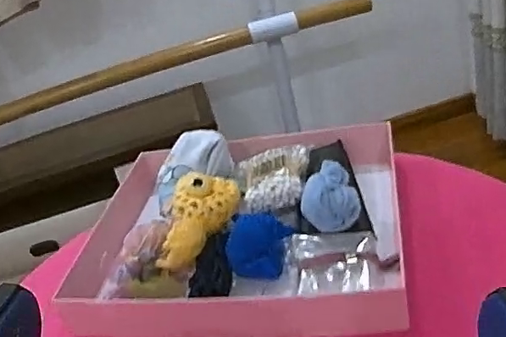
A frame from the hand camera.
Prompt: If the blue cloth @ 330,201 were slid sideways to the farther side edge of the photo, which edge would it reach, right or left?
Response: Left

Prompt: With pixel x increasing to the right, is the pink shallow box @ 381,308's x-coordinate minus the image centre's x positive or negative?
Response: Positive

